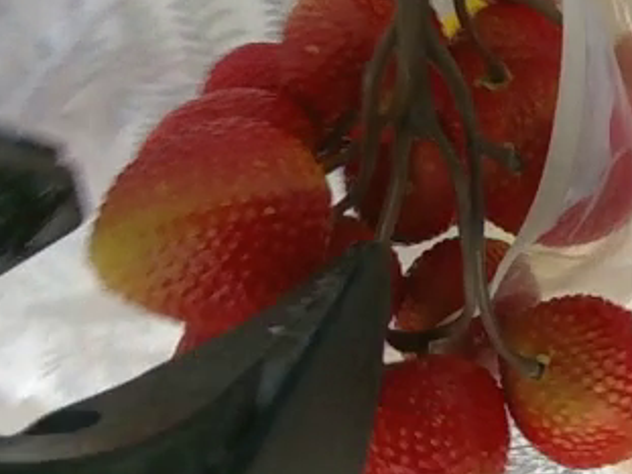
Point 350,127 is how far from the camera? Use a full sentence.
From where the picture was taken, point 350,127 is about 17.3 cm away.
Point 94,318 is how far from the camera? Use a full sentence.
From where the picture was taken, point 94,318 is about 35.3 cm away.
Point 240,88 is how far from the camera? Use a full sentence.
From where the picture was taken, point 240,88 is about 17.6 cm away.
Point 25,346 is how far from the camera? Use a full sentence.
From where the picture was taken, point 25,346 is about 35.8 cm away.
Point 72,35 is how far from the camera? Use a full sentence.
From where the picture was taken, point 72,35 is about 34.7 cm away.
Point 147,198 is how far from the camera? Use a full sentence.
From where the picture was taken, point 147,198 is about 14.8 cm away.
